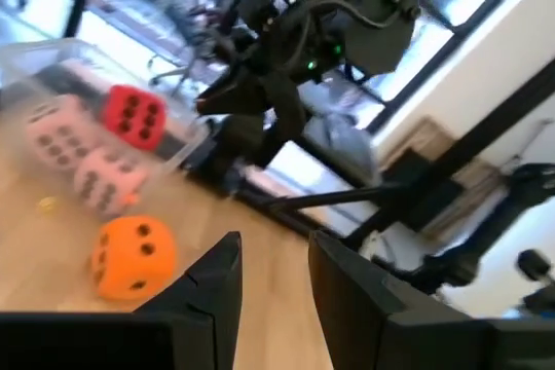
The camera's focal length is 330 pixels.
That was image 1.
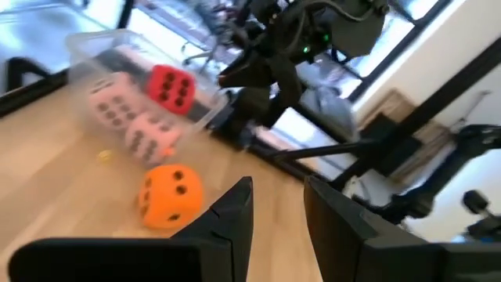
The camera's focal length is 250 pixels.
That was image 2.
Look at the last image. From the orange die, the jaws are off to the right as seen in the photo.
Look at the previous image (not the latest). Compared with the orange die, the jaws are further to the right in the image.
